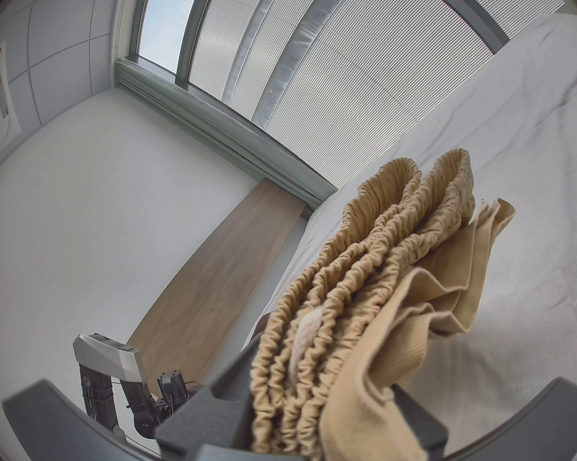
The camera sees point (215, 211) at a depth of 119.1 centimetres.
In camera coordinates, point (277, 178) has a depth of 136.7 centimetres.
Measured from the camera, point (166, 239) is 97.4 centimetres away.
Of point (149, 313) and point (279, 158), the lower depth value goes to point (149, 313).
